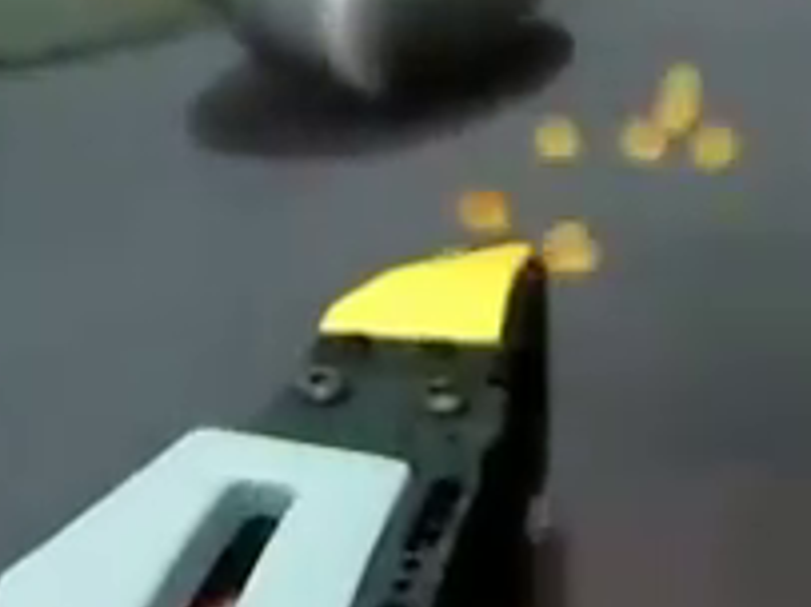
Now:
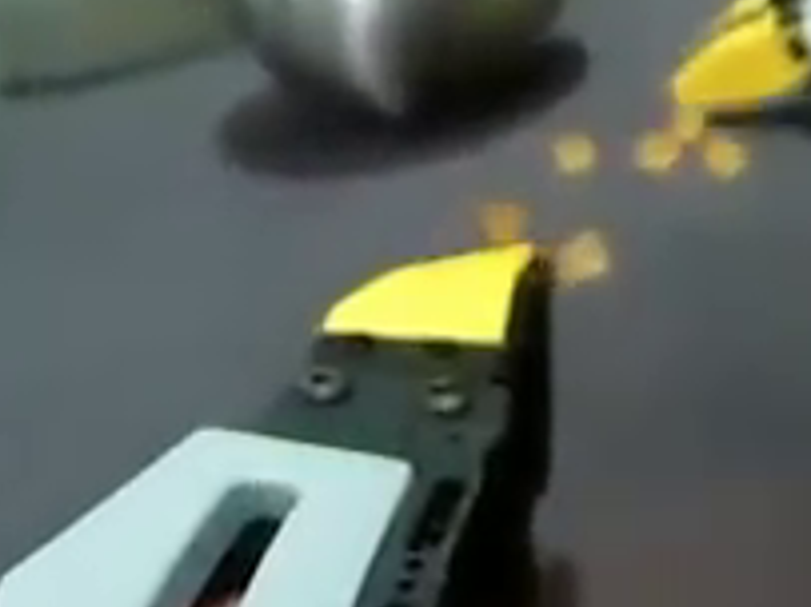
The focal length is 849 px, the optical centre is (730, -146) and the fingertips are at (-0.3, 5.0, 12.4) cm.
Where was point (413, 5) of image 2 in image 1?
out of view
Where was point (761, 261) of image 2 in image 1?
[756, 257]
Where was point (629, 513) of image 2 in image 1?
[622, 502]
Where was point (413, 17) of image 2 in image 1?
out of view
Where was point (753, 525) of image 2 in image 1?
[750, 534]
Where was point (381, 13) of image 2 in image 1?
out of view
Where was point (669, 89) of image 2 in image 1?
[655, 76]
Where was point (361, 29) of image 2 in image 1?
[340, 8]
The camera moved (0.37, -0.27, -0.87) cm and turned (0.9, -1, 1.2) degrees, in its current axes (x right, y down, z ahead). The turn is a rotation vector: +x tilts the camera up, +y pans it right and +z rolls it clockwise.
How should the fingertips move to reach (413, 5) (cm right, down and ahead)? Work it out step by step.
Match in image 1: out of view, so can't triangulate
Estimated depth: about 32.5 cm
Right of the camera: about -12.9 cm
Down from the camera: about 6.2 cm
From the fingertips = (right, down, depth) - fingertips = (-12.9, 6.2, 32.5) - (-0.3, 5.0, 12.4) = (-12.6, 1.2, 20.1) cm
Between the fingers? no
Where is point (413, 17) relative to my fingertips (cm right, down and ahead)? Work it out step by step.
Match in image 1: out of view, so can't triangulate
Estimated depth: about 32.8 cm
Right of the camera: about -13.1 cm
Down from the camera: about 6.7 cm
From the fingertips = (right, down, depth) - fingertips = (-13.1, 6.7, 32.8) - (-0.3, 5.0, 12.4) = (-12.8, 1.7, 20.4) cm
Between the fingers? no
